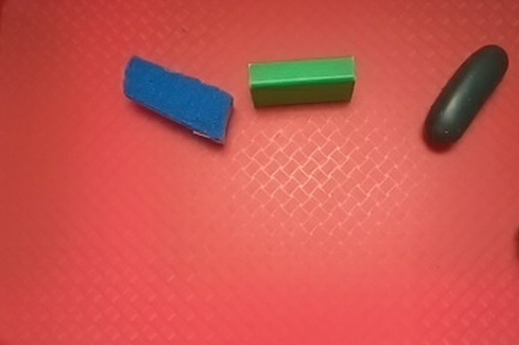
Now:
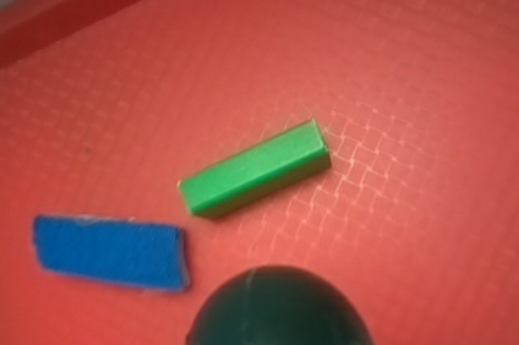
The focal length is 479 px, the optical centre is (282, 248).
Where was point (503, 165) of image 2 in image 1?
[463, 141]
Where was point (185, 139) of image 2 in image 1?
[256, 48]
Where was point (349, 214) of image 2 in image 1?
[350, 137]
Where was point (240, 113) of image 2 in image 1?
[301, 45]
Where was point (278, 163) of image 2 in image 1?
[319, 78]
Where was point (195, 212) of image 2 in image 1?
[253, 88]
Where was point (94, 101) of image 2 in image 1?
[201, 0]
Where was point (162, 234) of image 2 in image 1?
[221, 98]
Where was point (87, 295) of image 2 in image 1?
[143, 128]
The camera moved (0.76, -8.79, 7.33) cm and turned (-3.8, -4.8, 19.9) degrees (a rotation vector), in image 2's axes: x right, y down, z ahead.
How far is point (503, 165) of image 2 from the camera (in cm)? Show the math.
In image 1: (463, 141)
Lens distortion: small
Without the rotation = (463, 141) rotated by (3.8, 4.8, -19.9) degrees = (458, 38)
Shift in y = 38 - 165 = -127 px
Pixels from centre = 38 - 248 = -210 px
Depth = (focal length · move down - pixels from centre · move ahead) / shift = (479 · (-8.79) - (-210) · 7.33) / (-127) = (-4210.41 - (-1539.3)) / (-127) = -2671.11 / (-127) = 21.0 cm
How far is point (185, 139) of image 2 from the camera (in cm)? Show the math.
In image 1: (256, 48)
Lens distortion: small
Without the rotation = (256, 48) rotated by (3.8, 4.8, -19.9) degrees = (222, 26)
Shift in y = 26 - 139 = -113 px
Pixels from centre = 26 - 248 = -222 px
Depth = (focal length · move down - pixels from centre · move ahead) / shift = (479 · (-8.79) - (-222) · 7.33) / (-113) = (-4210.41 - (-1627.26)) / (-113) = -2583.15 / (-113) = 22.9 cm
